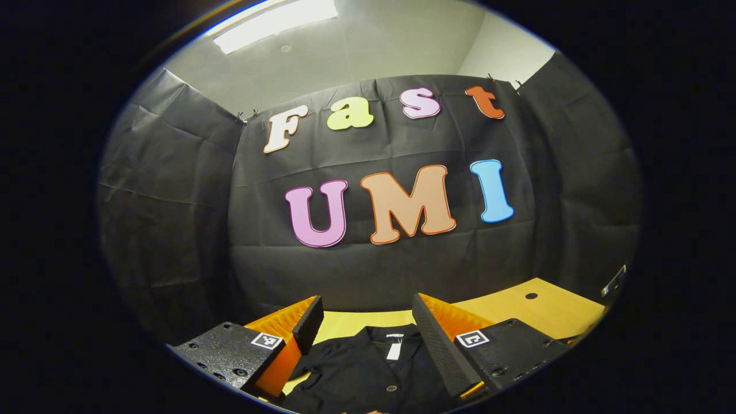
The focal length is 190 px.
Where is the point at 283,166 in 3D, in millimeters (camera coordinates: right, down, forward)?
(-409, -234, 786)

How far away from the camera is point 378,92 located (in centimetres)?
75.1

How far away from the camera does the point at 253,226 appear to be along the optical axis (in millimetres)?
765

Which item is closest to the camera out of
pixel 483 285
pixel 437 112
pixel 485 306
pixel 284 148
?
pixel 485 306

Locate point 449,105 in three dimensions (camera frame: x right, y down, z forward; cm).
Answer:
(38.9, -56.4, 67.3)

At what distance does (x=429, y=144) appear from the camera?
0.667 meters

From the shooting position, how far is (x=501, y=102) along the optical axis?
2.045ft

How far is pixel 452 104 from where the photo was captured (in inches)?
26.40

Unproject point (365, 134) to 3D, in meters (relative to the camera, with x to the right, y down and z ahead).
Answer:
(-0.012, -0.369, 0.728)

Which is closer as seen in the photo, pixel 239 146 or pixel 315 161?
pixel 315 161

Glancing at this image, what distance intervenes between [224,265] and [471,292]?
1146 mm

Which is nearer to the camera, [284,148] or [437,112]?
[437,112]

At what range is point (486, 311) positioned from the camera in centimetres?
41.7

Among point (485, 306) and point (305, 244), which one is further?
point (305, 244)

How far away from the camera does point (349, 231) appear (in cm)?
67.6

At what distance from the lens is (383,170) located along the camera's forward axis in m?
0.688

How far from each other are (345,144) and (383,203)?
0.340 m

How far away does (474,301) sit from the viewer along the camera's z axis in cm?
51.5

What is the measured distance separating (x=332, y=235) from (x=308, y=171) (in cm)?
33.3

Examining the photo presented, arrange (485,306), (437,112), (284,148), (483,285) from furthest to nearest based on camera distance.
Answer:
(284,148) > (437,112) > (483,285) > (485,306)

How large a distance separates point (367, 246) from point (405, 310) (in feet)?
1.111

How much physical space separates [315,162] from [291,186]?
0.162 meters

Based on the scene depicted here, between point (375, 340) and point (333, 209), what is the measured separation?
0.551m
